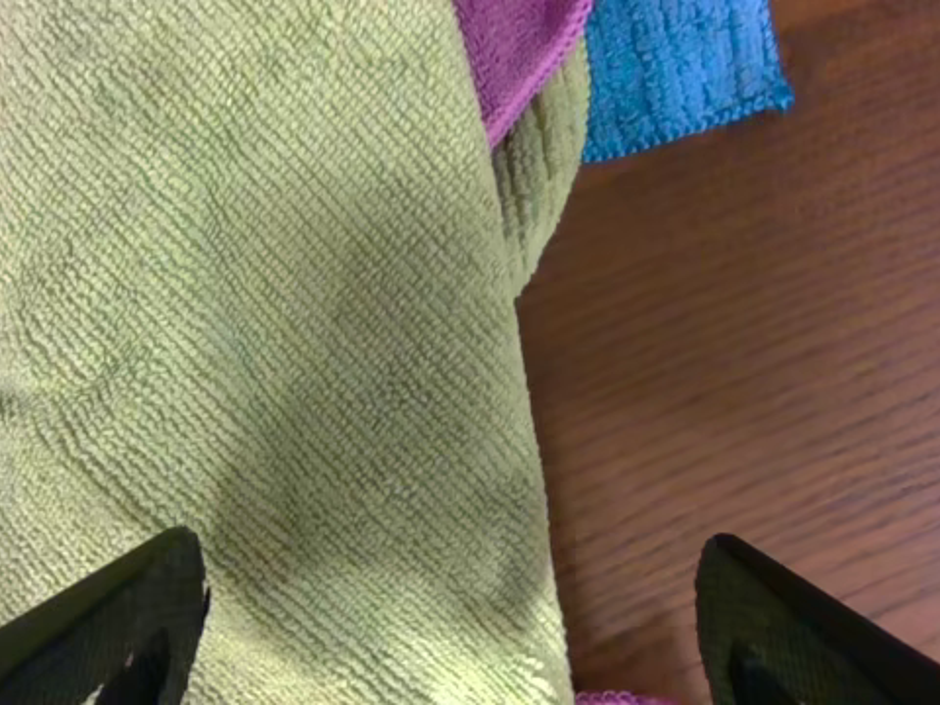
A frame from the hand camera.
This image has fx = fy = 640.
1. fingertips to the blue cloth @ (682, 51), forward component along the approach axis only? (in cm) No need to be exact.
~9 centimeters.
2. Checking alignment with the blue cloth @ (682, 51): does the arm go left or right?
Right.
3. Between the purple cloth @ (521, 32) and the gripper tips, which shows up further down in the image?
The gripper tips.
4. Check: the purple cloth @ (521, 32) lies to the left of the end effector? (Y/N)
N.
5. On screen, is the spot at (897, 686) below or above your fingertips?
Below.
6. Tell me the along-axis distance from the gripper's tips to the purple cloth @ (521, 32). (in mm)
~75 millimeters.
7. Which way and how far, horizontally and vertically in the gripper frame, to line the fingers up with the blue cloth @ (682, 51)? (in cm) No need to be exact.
Right by 6 centimeters and up by 7 centimeters.
